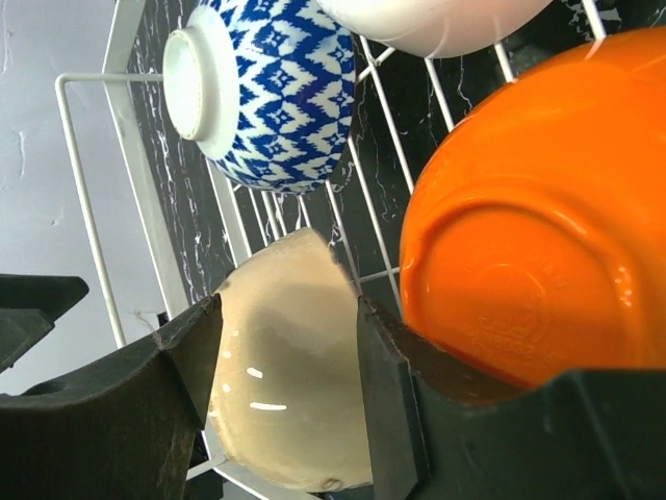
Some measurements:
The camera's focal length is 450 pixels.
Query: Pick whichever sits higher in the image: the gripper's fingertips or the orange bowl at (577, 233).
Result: the orange bowl at (577, 233)
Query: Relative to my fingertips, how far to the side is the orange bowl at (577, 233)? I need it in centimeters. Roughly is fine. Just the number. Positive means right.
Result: 6
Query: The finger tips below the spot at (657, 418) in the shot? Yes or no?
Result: no
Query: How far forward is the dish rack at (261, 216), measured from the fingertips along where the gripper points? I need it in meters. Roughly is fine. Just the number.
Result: 0.19
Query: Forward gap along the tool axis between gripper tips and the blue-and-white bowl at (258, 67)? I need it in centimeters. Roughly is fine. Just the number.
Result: 10
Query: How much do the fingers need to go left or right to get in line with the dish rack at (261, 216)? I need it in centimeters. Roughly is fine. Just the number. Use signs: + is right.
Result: -3
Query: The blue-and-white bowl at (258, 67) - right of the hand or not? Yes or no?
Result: no
